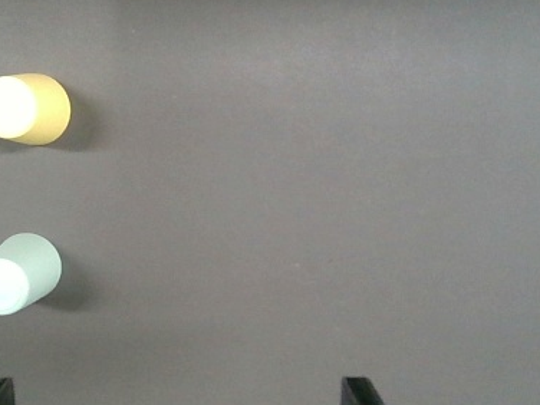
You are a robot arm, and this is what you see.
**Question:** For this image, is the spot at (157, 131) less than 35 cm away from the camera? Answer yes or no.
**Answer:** no

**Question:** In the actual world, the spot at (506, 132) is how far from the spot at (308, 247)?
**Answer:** 24.2 cm

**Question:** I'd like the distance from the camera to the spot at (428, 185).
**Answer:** 61.9 cm

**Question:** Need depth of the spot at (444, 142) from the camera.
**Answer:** 61.5 cm

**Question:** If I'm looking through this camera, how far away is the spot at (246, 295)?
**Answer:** 61.3 cm

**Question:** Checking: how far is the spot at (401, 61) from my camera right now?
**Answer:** 59.8 cm

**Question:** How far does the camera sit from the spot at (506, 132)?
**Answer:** 62.1 cm

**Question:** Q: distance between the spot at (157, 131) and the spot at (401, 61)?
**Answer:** 26.5 cm

